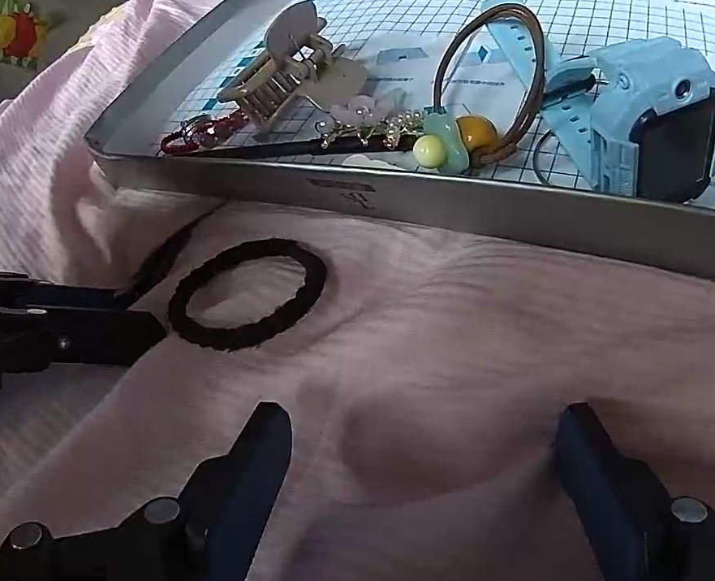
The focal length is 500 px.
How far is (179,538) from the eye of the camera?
71 millimetres

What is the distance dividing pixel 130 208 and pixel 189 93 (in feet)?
0.334

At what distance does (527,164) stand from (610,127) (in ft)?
0.193

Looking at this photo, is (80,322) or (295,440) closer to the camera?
(295,440)

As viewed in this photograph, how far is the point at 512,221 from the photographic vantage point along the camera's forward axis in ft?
0.442

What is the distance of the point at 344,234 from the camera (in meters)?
0.165

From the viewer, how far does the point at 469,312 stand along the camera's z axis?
0.130m

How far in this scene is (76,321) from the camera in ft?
0.480

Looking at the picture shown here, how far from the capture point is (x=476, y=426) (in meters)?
0.109

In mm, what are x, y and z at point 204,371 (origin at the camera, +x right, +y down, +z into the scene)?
(-45, 24, 141)

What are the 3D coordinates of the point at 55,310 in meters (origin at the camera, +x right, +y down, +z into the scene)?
(-0.101, 0.007, 0.144)

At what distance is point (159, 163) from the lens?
20.3cm

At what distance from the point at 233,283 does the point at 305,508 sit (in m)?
0.084

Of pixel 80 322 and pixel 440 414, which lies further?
pixel 80 322

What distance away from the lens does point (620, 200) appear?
0.359 feet

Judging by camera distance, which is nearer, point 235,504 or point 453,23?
point 235,504

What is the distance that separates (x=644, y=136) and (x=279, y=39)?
0.495ft

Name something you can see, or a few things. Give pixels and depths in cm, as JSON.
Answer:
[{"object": "grey tray", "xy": [512, 227], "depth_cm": 13.6}]
